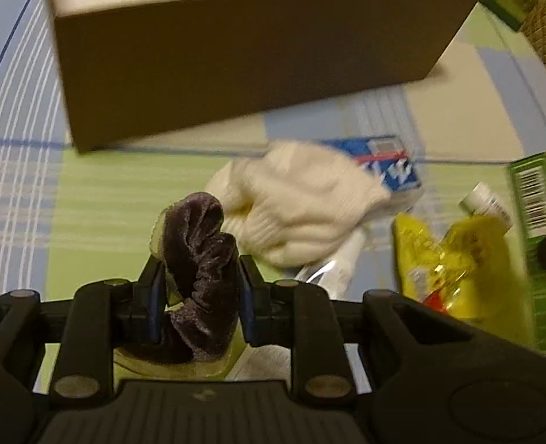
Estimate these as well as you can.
real distance the spot at 454,19 to the spot at 456,68	119 mm
point-to-point distance the spot at 480,305–the spot at 362,128	173 mm
foreground pick, the spot at 542,167 vs the spot at 505,215	the spot at 542,167
proximity winner the spot at 454,19 vs the spot at 456,68	the spot at 454,19
spatial distance the spot at 542,167 to the spot at 505,215	122 mm
depth to the spot at 216,92	274 mm
depth reading for the spot at 362,128	348 mm
depth to the spot at 480,305	295 mm
